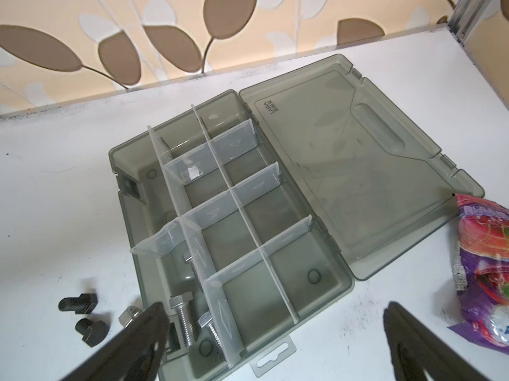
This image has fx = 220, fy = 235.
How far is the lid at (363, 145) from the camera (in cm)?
32.8
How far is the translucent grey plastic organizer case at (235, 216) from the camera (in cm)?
28.5
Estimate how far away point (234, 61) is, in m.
0.440
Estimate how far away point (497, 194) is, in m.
0.279
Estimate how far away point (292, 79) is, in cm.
36.9
